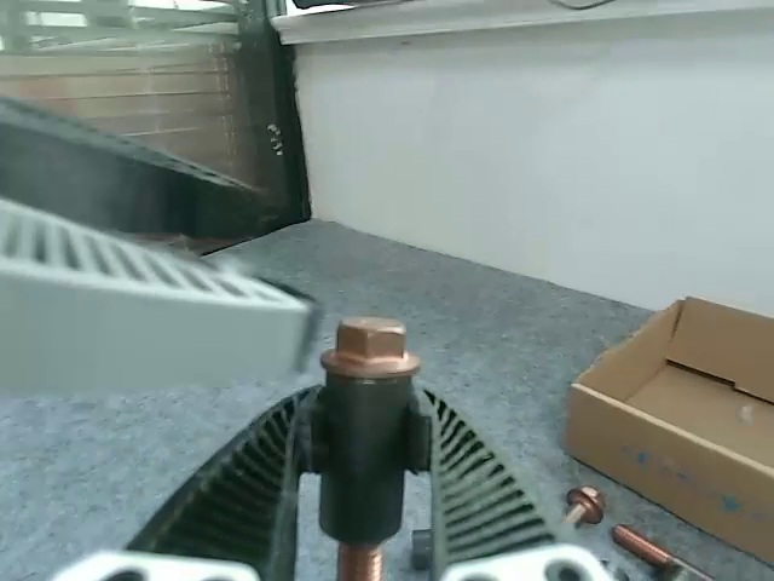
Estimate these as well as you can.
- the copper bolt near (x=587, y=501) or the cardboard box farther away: the cardboard box
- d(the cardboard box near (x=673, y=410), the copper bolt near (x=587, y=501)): 12 cm
